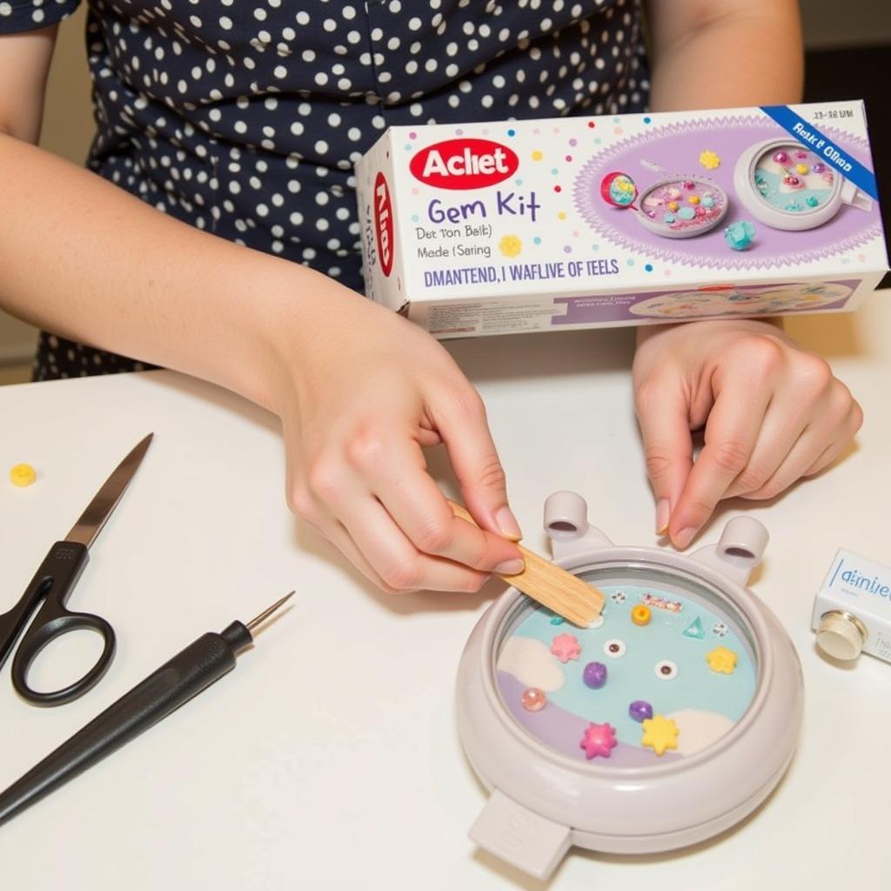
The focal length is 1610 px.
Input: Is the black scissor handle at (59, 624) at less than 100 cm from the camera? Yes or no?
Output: Yes.
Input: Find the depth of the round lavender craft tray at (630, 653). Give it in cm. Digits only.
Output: 60.5
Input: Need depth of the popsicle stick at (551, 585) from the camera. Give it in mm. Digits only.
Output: 620
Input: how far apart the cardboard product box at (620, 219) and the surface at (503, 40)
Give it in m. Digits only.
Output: 0.149
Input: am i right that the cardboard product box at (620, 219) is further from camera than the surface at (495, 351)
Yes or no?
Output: No.
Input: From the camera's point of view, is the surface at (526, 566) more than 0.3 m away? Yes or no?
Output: Yes.
